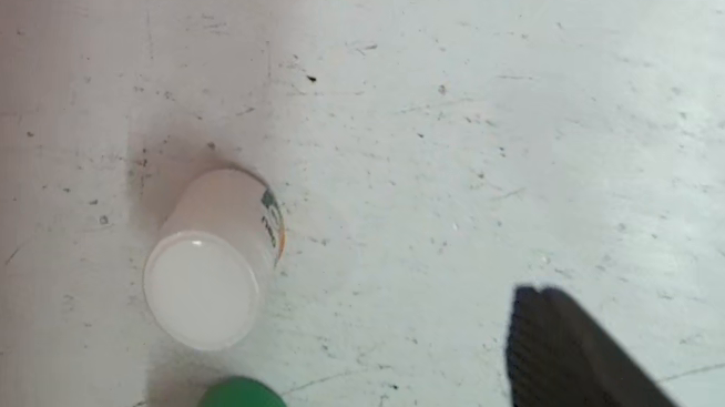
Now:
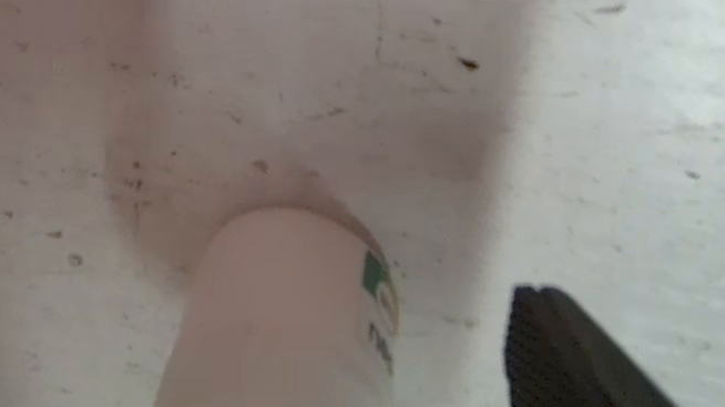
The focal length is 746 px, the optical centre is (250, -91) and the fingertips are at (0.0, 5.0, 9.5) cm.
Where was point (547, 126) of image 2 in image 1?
[351, 112]
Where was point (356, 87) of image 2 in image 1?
[259, 94]
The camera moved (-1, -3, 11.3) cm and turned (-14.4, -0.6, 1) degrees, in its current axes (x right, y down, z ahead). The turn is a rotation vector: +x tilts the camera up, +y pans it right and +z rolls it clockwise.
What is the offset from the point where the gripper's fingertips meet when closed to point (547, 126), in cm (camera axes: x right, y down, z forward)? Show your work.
Same point in image 1: (351, 112)
Lens distortion: small
Corrected for the turn = (351, 112) rotated by (14.4, 0.6, -1) degrees = (357, -82)
Parallax in y = -82 - 126 = -208 px
Pixels from centre = -82 - (-91) = 9 px
Depth = (focal length * move down - pixels from centre * move ahead) / parallax = (746 * (-3) - 9 * 11.3) / (-208) = (-2238 - 101.7) / (-208) = -2339.7 / (-208) = 11.2 cm
Right of the camera: about 4.5 cm
Down from the camera: about 3.1 cm
Offset = (right, down, depth) - fingertips = (4.5, 3.1, 11.2) - (0.0, 5.0, 9.5) = (4.5, -1.9, 1.7) cm
If I closed now, would that point be between the fingertips? no
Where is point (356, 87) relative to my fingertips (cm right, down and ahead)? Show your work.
Same point in image 1: (259, 94)
Lens distortion: small, but non-square pixels can throw off triangulation
Depth by eye: about 10.9 cm
Right of the camera: about 1.6 cm
Down from the camera: about 2.4 cm
Offset = (right, down, depth) - fingertips = (1.6, 2.4, 10.9) - (0.0, 5.0, 9.5) = (1.6, -2.6, 1.4) cm
If I closed now, would that point be between the fingertips? no
